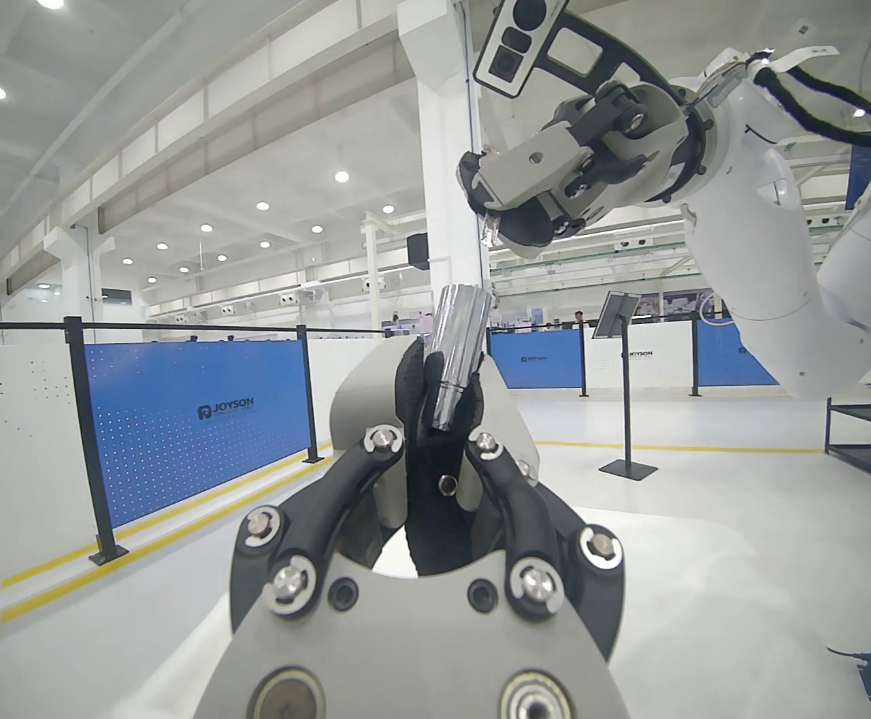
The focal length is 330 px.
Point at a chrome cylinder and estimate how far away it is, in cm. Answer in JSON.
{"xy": [464, 306], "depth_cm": 11.4}
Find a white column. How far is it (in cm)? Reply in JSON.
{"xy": [431, 26], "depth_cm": 264.5}
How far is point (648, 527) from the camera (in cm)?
50.7
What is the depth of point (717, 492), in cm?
177.8
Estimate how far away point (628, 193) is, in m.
0.17
